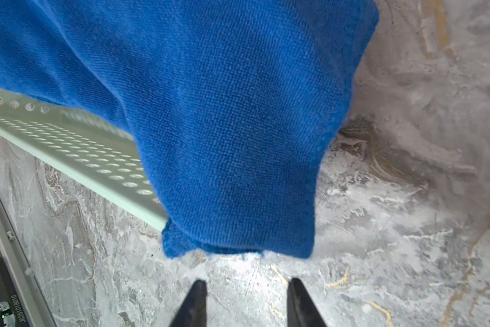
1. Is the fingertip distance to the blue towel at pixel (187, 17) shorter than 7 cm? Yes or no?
No.
